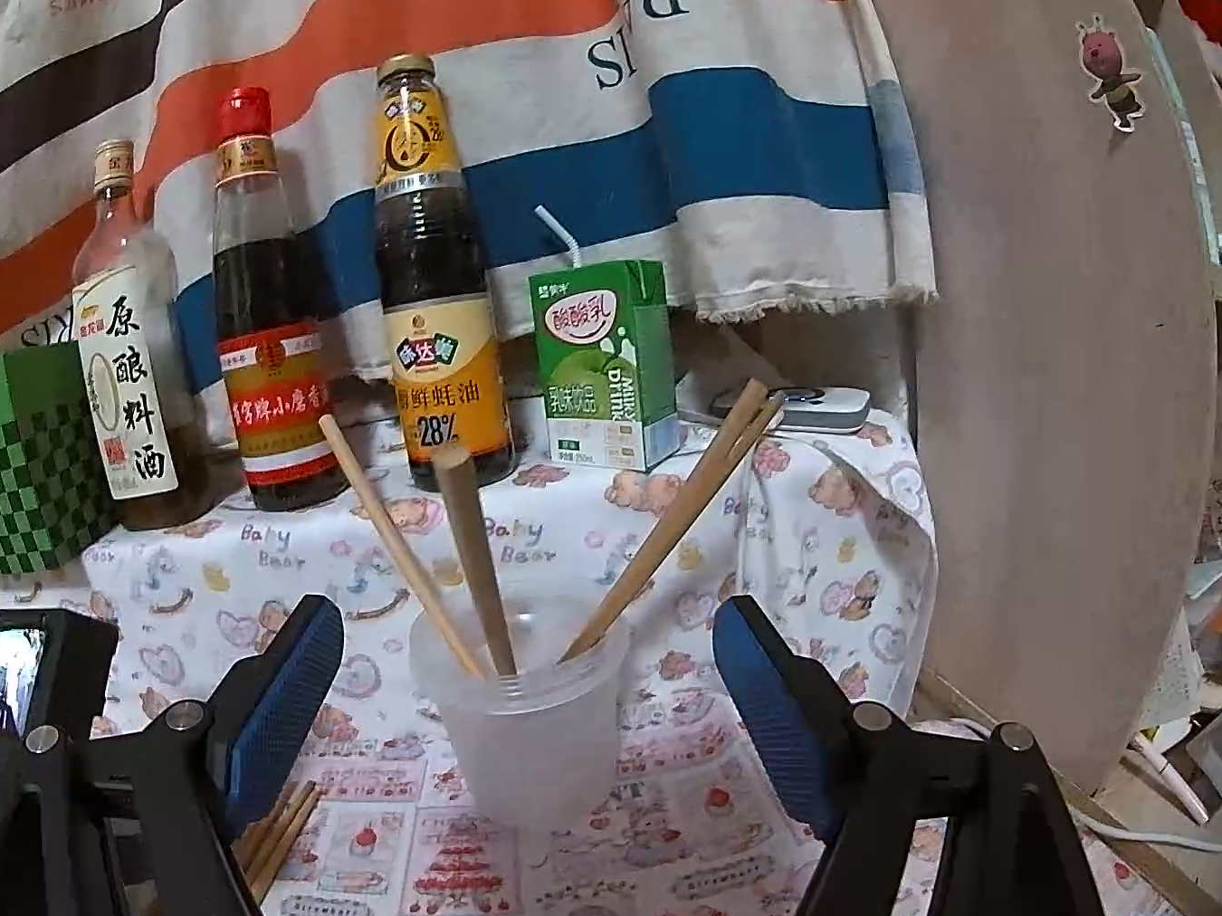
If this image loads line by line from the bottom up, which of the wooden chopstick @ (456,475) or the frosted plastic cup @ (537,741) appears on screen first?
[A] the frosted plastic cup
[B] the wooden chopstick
A
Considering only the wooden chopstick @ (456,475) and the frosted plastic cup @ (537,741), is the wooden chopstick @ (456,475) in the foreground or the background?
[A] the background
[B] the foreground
B
